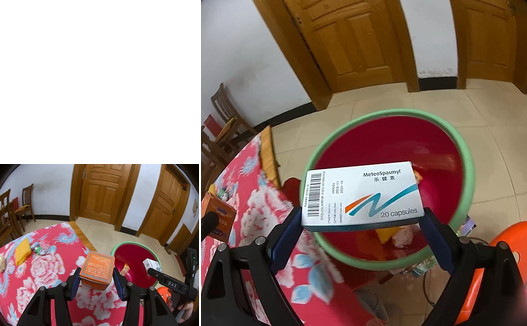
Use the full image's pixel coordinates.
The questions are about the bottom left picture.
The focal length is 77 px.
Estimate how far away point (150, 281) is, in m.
0.28
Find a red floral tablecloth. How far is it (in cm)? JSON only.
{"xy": [41, 267], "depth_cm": 17.4}
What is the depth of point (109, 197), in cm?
116.0
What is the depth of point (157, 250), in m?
1.27
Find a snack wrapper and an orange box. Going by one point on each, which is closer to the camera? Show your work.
Snack wrapper: pixel (125, 268), depth ≈ 47.4 cm
Orange box: pixel (97, 270), depth ≈ 10.3 cm
Comparison: 10.3 < 47.4
Closer: orange box
